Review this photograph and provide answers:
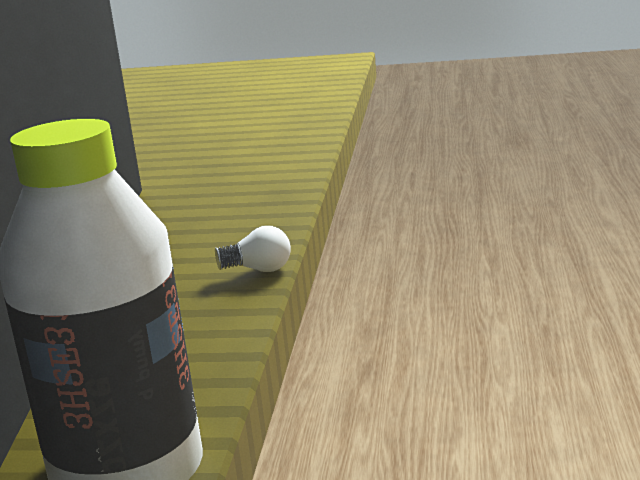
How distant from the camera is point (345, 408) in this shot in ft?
5.85

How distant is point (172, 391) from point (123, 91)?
330mm

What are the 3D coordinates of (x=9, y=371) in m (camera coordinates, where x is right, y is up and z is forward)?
(-0.118, -0.050, 0.354)

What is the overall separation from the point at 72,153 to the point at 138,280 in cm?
4.3

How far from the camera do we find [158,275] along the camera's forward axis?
0.964 ft

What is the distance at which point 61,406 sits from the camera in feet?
0.96

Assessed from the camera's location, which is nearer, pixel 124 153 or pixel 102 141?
pixel 102 141

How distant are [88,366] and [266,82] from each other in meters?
0.65

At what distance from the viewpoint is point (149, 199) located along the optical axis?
60.5 cm

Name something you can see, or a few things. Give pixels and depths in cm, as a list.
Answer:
- bottle [96, 314]: 28.2 cm

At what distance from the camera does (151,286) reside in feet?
0.95

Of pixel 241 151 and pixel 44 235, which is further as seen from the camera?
pixel 241 151

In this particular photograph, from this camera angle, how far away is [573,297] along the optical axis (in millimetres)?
2128

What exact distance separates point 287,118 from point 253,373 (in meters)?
0.41

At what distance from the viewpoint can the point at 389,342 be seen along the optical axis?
2.01m

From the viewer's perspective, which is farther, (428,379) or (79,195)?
(428,379)

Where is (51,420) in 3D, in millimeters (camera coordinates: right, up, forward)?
(-86, -58, 299)

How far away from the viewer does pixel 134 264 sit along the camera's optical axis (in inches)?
11.18
